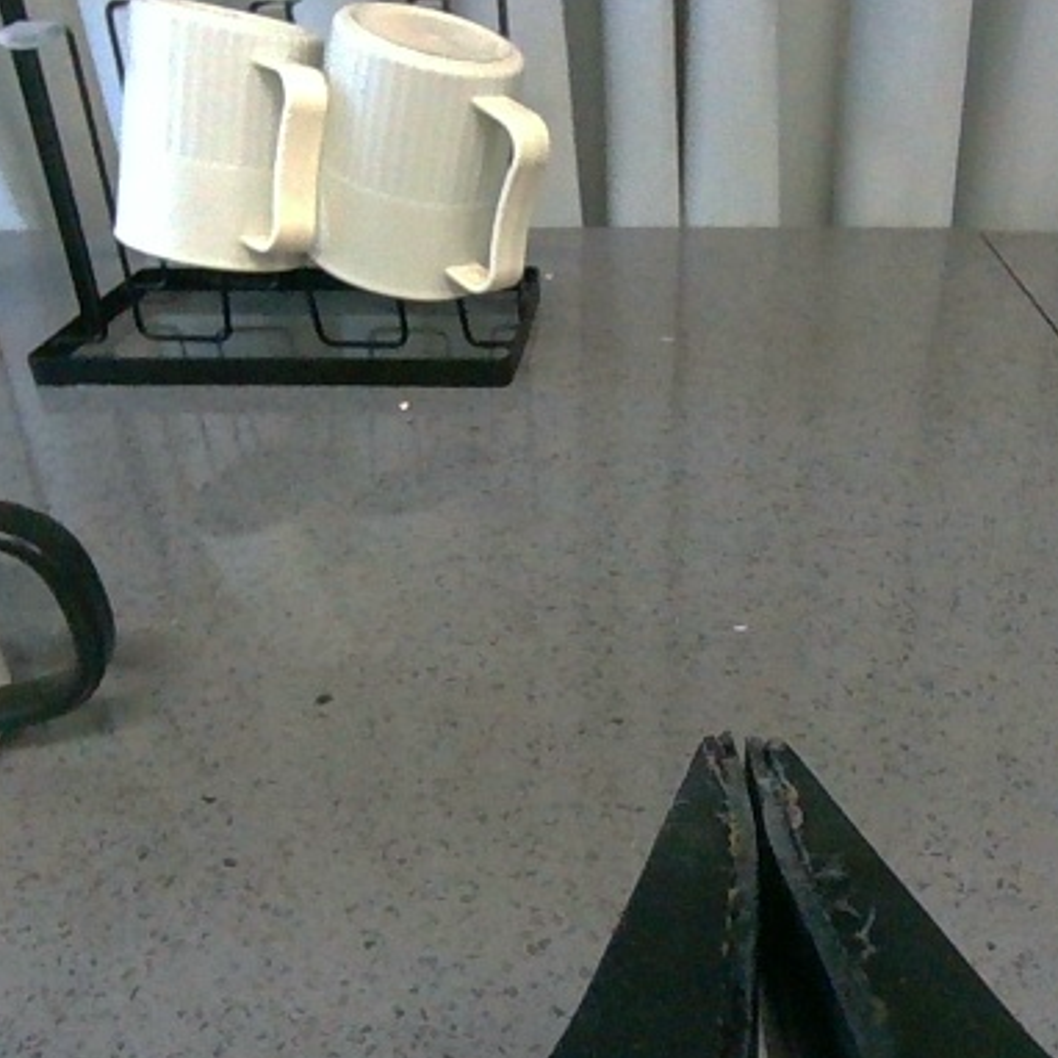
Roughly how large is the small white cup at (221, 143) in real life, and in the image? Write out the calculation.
Actual size ≈ 10.0 cm
Endpoints: (213, 266), (230, 9)
Apparent size = √((230 - 213)² + (266 - 9)²) = 258 px
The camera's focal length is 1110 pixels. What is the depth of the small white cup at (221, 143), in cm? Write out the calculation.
Distance = focal length · actual size / apparent size = 1110 · 10.0 / 258 = 43.0 cm
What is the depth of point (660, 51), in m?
0.675
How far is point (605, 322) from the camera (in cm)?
57.1
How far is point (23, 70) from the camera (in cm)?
48.0
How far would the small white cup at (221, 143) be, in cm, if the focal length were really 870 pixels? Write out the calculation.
Distance = focal length · actual size / apparent size = 870 · 10.0 / 258 = 33.7 cm
